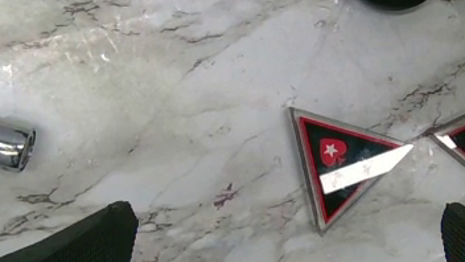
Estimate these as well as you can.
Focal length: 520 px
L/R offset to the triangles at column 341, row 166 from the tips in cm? right 2.3 centimetres
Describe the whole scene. A pale grey marbled surface with dark veins fills most of the view. A dark triangular piece with a red and silver border lies right of centre, with part of a similar piece at the right edge and a shiny silvery object at the left edge. Dark gripper parts show in the lower corners, and something black is cut off at the top.
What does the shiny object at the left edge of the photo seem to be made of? It looks like polished metal, possibly chrome-plated.
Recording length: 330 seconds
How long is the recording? 330 seconds
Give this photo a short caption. Triangular emblem on a marbled surface
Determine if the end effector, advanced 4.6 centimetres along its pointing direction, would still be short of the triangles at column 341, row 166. yes
